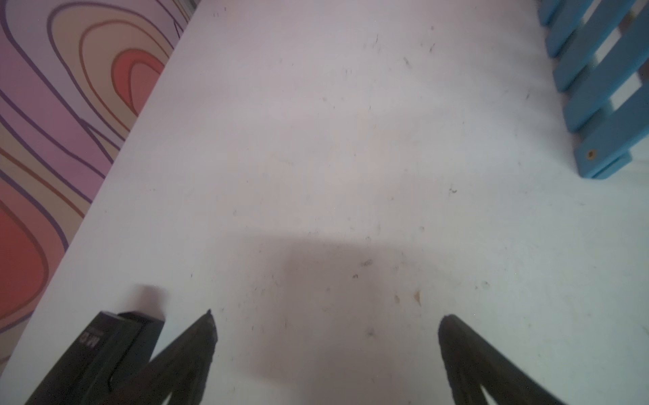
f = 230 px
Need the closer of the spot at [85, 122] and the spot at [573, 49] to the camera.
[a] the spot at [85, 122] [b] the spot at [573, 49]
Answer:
[b] the spot at [573, 49]
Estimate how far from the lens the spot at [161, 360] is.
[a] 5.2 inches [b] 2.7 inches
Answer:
[b] 2.7 inches
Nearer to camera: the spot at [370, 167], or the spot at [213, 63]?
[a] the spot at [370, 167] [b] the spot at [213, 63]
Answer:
[a] the spot at [370, 167]
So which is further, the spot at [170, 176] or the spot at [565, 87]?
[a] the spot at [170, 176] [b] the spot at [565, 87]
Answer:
[a] the spot at [170, 176]
